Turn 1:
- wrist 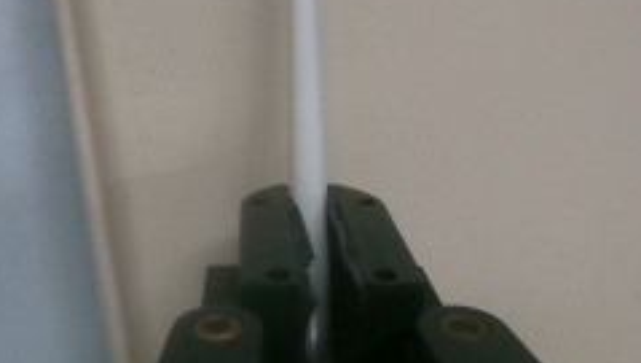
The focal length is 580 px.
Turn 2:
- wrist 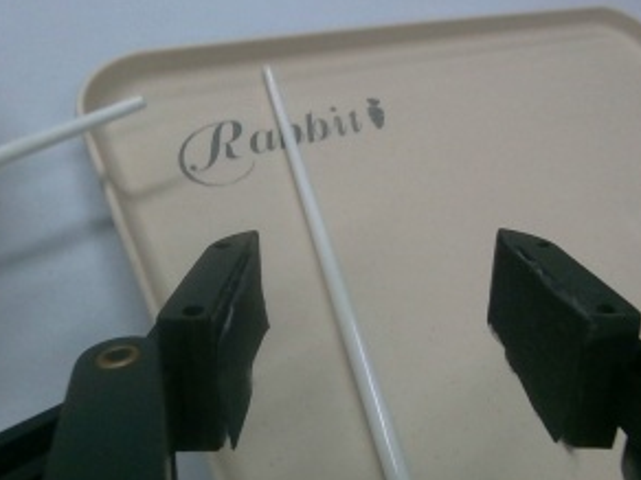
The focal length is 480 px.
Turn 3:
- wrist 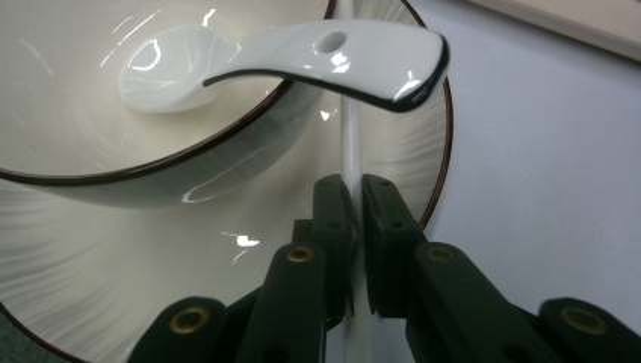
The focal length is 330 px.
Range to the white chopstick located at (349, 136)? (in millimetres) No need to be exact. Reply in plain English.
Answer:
Somewhere near 114 mm.
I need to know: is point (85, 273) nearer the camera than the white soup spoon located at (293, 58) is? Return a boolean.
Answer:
False
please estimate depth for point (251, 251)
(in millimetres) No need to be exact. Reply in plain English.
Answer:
It's about 129 mm away.
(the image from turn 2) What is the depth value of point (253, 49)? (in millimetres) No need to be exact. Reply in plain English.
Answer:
I'd say 219 mm.
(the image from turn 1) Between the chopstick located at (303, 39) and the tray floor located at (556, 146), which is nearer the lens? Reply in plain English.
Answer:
The chopstick, I think.
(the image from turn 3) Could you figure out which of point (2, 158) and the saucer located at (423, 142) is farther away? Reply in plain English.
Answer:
That would be the saucer located at (423, 142).
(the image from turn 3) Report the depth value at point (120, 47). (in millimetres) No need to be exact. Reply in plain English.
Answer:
The camera is 132 mm from point (120, 47).
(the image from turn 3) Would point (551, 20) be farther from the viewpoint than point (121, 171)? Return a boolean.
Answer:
True
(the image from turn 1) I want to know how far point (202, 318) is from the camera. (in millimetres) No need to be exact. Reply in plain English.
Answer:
Somewhere near 71 mm.
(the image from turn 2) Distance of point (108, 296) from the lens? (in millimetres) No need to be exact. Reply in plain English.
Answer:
Point (108, 296) sits about 150 mm away.
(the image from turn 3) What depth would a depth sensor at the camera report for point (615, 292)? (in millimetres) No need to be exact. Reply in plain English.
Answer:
Roughly 120 mm.
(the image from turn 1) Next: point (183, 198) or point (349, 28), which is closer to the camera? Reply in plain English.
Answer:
Closer: point (183, 198)
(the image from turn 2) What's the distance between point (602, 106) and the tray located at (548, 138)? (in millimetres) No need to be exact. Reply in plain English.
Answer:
Best guess: 65 mm.
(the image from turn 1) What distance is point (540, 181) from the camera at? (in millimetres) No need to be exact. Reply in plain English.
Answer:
That's 156 mm.
